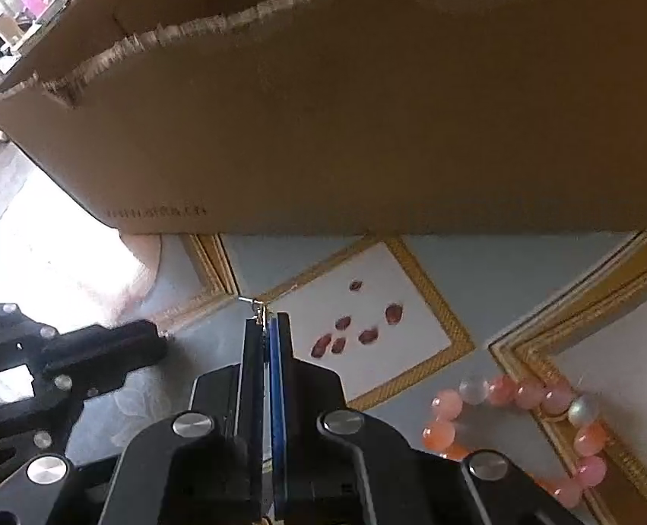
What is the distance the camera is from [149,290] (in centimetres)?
23.1

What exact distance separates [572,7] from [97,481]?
0.140 meters

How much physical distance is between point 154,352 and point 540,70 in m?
0.182

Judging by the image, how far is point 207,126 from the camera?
0.511 feet

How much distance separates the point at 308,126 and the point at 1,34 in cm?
180.7

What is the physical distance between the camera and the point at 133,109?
0.156 meters

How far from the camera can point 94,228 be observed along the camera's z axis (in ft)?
0.931

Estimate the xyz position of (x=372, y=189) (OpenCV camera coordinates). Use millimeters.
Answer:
(18, -26, 167)

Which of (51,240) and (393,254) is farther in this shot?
(51,240)

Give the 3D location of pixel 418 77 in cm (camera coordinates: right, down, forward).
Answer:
(2.7, -4.9, 11.8)

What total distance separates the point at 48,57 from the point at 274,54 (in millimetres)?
184

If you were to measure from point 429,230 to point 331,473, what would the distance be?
0.122 metres

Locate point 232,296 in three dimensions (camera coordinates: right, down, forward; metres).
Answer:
(-0.041, 0.016, 0.208)

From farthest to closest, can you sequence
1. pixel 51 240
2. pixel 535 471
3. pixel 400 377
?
1. pixel 51 240
2. pixel 400 377
3. pixel 535 471

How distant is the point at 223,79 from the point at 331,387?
3.75 inches

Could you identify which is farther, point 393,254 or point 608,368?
point 393,254

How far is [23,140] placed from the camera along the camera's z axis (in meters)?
0.195

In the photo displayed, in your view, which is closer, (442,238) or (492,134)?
(492,134)

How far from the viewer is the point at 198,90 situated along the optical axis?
140 millimetres

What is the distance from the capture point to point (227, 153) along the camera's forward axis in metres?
0.168

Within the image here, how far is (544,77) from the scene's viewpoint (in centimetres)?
10.6

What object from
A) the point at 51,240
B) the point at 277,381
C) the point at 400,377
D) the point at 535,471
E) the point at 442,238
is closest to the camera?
the point at 277,381

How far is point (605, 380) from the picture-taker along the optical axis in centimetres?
13.0
